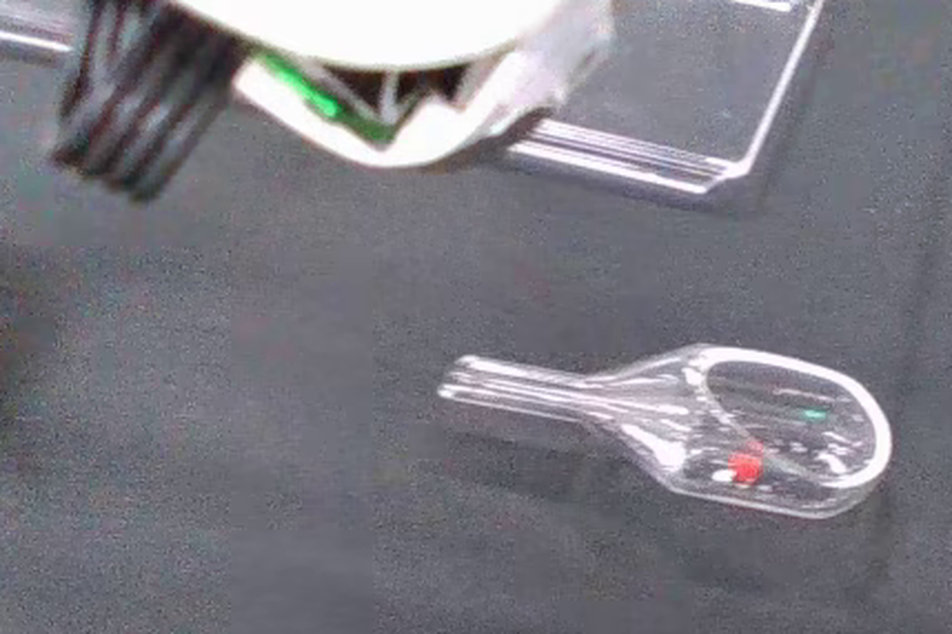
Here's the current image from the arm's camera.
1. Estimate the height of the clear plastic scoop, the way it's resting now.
1.9 cm
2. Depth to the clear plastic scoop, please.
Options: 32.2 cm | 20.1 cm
32.2 cm
